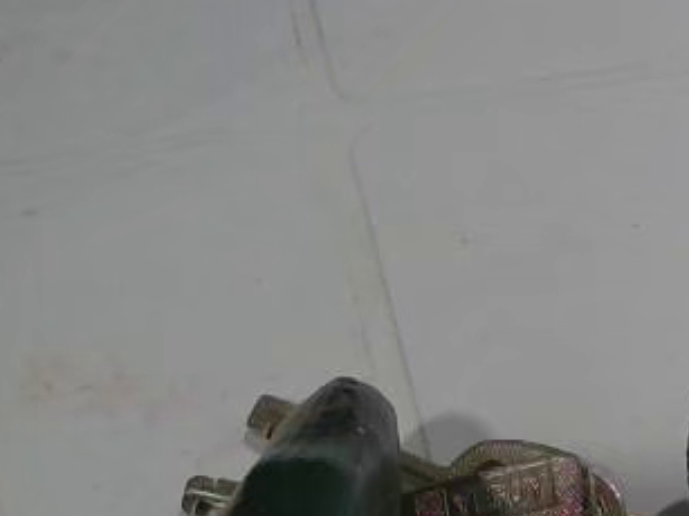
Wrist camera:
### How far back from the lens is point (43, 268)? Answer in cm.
17.5

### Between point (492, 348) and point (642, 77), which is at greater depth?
point (642, 77)

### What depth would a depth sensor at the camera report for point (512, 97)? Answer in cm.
18.7

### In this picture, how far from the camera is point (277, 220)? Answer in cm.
17.1

